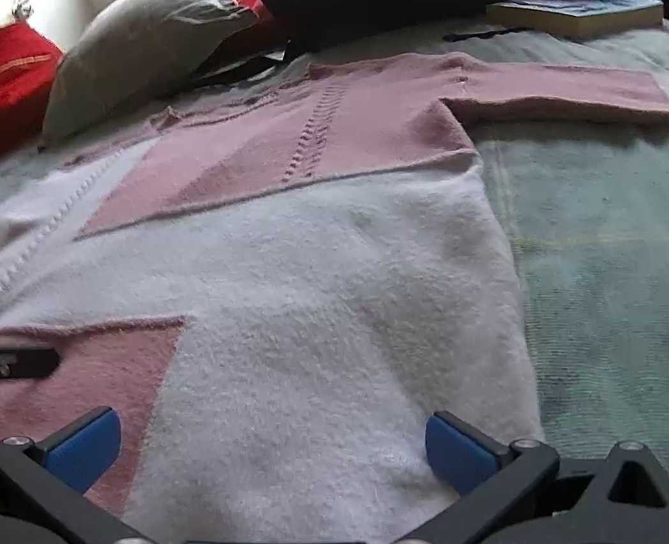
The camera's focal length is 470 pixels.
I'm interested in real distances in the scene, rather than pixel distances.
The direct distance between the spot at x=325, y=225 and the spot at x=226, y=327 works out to seven centimetres.
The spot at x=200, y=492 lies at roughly fifteen centimetres from the camera.
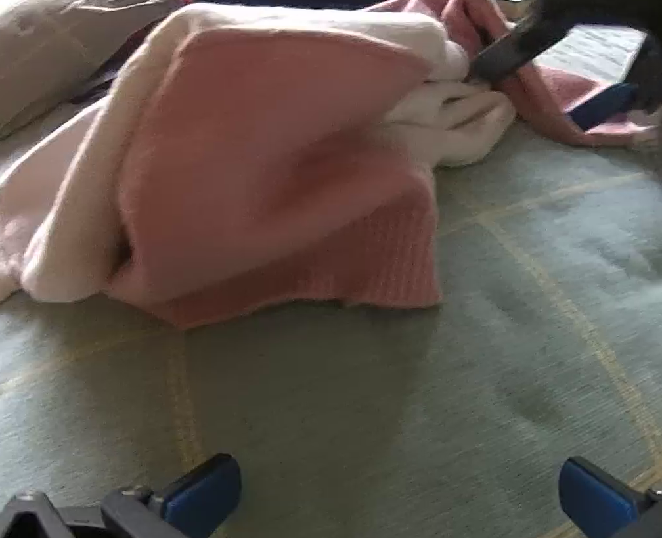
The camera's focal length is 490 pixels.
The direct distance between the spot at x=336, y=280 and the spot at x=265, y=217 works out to five centimetres.
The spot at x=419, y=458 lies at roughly fifteen centimetres from the camera.
